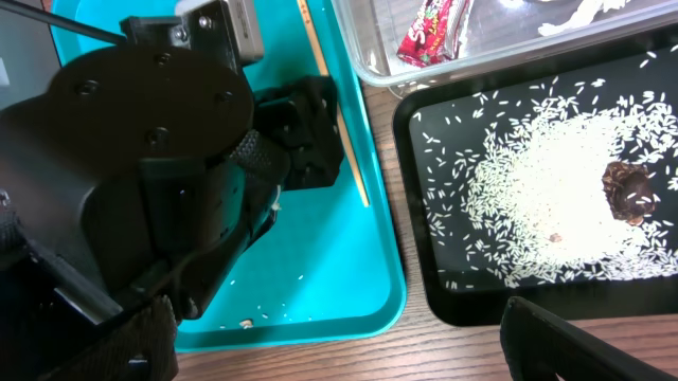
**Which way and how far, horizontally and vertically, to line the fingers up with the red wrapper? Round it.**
right by 6 centimeters, then up by 6 centimeters

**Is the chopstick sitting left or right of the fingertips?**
right

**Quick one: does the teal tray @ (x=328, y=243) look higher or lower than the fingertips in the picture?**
higher

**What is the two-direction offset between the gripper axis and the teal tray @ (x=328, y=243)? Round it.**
left by 1 centimeter, then down by 11 centimeters

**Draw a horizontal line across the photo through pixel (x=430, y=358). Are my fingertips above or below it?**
above

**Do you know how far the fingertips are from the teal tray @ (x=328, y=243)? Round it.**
23 centimeters

